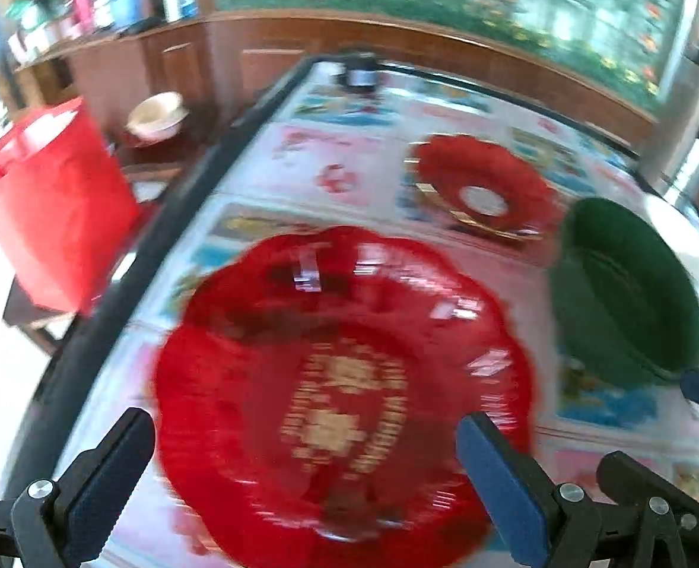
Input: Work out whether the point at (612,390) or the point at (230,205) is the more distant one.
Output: the point at (230,205)
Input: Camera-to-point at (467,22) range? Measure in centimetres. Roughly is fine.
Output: about 94 cm
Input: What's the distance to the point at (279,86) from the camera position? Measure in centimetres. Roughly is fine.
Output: about 46 cm
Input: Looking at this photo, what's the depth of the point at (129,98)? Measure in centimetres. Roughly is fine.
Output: about 110 cm
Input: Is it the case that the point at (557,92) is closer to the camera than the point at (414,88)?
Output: no
